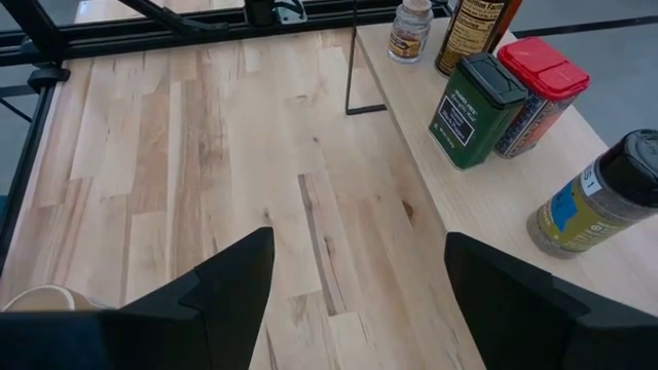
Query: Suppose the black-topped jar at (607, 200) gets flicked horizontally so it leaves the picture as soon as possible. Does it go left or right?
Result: Right
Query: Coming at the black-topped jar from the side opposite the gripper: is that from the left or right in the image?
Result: Right
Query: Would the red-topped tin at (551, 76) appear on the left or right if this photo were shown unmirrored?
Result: Right
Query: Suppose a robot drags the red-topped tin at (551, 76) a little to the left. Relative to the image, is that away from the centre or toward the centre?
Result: Toward the centre
